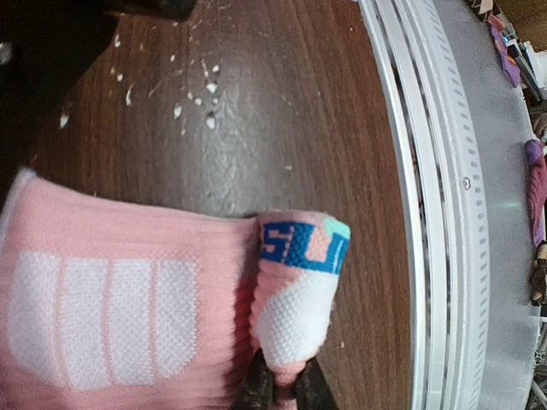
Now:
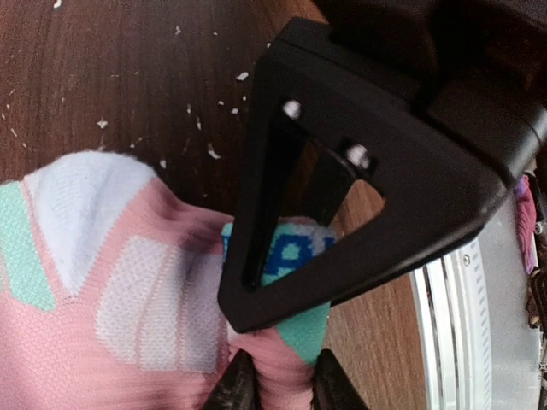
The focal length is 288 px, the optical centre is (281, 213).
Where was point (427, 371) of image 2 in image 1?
[414, 292]
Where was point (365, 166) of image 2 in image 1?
moved
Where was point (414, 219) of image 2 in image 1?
moved
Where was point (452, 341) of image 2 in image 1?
[446, 270]
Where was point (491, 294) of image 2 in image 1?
[494, 242]
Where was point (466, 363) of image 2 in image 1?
[460, 305]
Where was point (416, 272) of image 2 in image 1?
[406, 169]
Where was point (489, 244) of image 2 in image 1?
[495, 188]
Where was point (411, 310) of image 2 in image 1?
[397, 208]
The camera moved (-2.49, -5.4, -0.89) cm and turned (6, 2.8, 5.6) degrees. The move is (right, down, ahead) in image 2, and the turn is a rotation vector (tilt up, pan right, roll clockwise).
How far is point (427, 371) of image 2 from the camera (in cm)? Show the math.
In image 1: (414, 292)
Lens distortion: too large to triangulate
Depth ~ 16.2 cm
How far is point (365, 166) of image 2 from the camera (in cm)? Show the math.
In image 1: it moved, so can't triangulate
Depth ~ 4.9 cm
